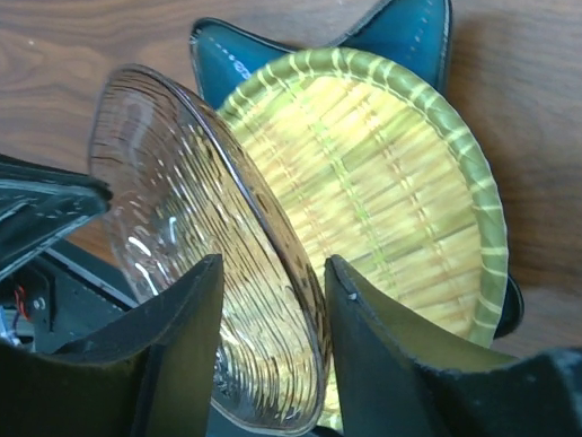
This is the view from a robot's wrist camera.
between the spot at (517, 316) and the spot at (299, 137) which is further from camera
the spot at (299, 137)
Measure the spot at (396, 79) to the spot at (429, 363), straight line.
135 mm
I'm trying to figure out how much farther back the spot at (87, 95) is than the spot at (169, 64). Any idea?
70 mm
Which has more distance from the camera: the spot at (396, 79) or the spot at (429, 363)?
the spot at (396, 79)
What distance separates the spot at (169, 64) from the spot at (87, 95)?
118 mm
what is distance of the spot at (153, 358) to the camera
66 mm
